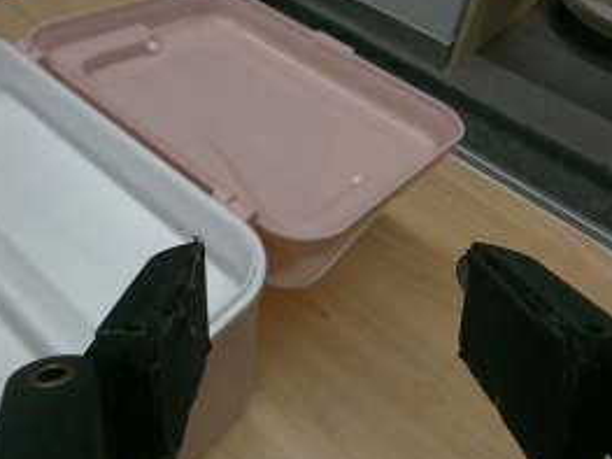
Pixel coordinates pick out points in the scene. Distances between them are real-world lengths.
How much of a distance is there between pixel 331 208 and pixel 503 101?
1.370 m

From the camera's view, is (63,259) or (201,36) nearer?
(63,259)

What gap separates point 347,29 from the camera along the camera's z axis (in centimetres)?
160.1

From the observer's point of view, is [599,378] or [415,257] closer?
[599,378]

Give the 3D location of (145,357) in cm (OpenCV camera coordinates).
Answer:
(-2.1, 1.7, 6.6)

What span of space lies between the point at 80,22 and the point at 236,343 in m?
0.223

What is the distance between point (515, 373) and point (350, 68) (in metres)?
0.274

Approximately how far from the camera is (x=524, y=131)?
1.376 m

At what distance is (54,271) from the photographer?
202mm

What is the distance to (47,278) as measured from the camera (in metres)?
0.200

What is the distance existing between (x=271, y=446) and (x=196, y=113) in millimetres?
190

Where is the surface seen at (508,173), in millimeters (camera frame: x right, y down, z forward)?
(501, -137, 1271)

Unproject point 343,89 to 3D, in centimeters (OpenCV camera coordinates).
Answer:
(2.4, -8.8, 32.6)

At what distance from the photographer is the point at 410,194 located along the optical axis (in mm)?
393

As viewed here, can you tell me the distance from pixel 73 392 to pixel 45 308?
0.152 meters

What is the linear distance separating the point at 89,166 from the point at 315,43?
17.1 cm

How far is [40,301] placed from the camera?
195 millimetres

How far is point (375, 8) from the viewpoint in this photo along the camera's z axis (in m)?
1.557

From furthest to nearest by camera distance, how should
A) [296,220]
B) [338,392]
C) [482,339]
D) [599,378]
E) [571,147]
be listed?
[571,147]
[338,392]
[296,220]
[482,339]
[599,378]

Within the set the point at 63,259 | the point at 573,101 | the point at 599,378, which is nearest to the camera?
the point at 599,378

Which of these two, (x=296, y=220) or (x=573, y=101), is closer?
(x=296, y=220)

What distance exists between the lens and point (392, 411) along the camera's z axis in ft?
0.932

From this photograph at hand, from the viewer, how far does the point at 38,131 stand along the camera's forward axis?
25.0 centimetres
